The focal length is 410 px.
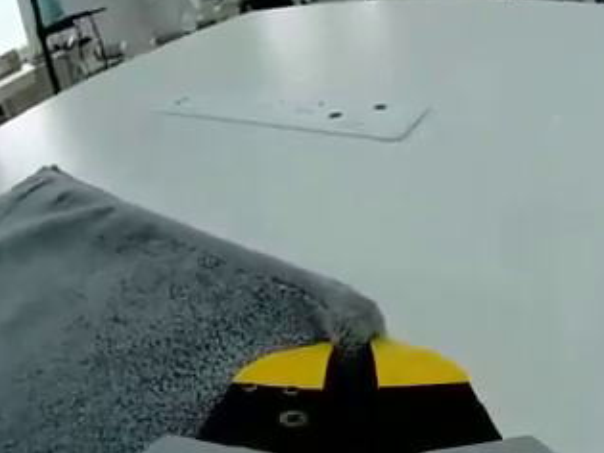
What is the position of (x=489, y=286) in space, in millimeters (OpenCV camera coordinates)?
(67, 24, 135)

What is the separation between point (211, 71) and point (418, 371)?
475mm

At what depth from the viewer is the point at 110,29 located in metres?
4.088

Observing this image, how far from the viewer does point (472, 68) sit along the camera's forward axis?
0.317 m

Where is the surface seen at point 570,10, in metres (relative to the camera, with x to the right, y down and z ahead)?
(0.411, -0.320, 0.458)

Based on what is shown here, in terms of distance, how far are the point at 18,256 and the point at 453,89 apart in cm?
31.7

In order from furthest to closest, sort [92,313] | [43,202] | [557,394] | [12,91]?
1. [12,91]
2. [43,202]
3. [92,313]
4. [557,394]

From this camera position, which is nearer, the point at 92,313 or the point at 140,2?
the point at 92,313

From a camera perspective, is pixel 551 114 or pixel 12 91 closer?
pixel 551 114

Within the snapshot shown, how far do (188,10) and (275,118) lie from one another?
336.8 centimetres

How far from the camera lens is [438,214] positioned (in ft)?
0.575

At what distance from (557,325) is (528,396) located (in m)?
0.029

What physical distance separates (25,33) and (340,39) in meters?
4.908

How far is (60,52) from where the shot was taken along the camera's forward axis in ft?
6.213

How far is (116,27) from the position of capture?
4.129 m

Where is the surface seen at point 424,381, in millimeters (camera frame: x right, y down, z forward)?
(29, 38, 91)

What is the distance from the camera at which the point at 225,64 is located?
0.509 m

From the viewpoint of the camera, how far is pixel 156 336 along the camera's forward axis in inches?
5.38

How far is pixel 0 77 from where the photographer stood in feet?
7.298

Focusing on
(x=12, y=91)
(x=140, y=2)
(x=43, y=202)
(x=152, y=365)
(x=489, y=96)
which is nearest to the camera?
(x=152, y=365)

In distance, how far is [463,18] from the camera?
1.605 feet

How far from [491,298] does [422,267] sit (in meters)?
0.031
